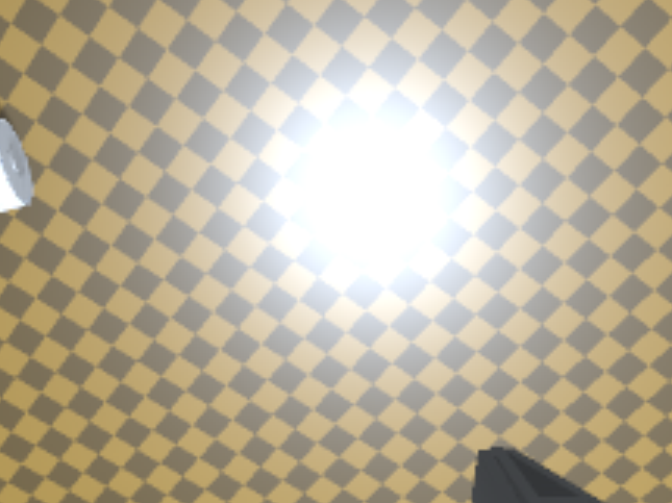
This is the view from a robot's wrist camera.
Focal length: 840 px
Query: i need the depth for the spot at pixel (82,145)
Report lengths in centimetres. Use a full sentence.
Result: The range from the camera to the spot at pixel (82,145) is 31.5cm.
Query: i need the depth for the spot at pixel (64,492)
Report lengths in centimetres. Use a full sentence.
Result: The range from the camera to the spot at pixel (64,492) is 37.3cm.
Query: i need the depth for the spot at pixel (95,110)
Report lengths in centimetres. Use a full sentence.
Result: The range from the camera to the spot at pixel (95,110) is 31.1cm.
